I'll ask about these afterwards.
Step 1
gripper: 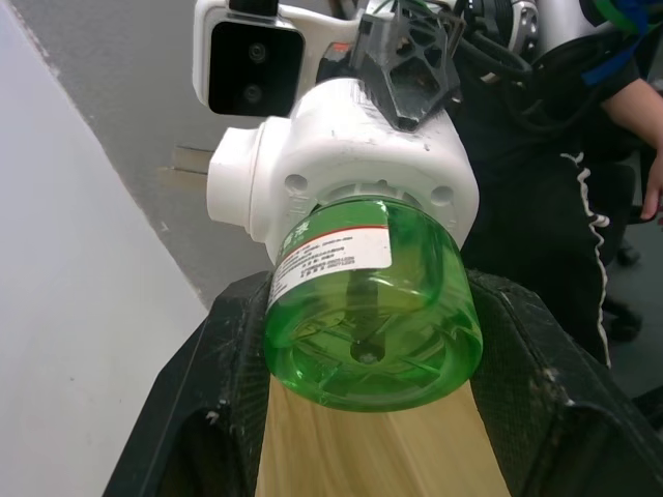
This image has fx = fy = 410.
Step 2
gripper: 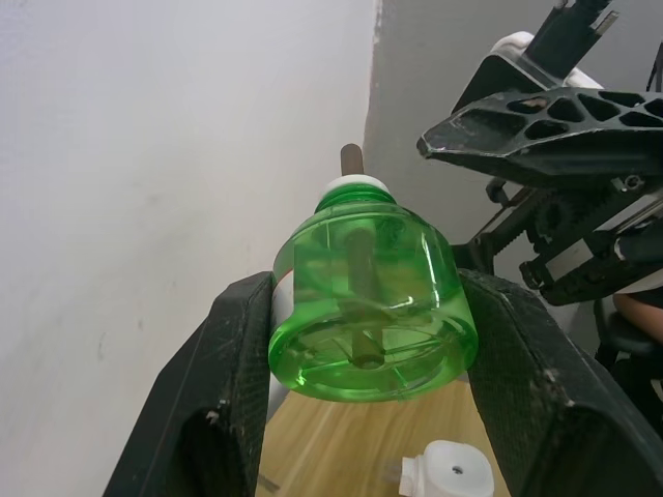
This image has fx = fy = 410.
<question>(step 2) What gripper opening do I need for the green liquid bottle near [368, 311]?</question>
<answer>3.8cm</answer>
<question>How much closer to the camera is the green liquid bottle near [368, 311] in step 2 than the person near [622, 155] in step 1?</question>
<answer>80.8cm</answer>
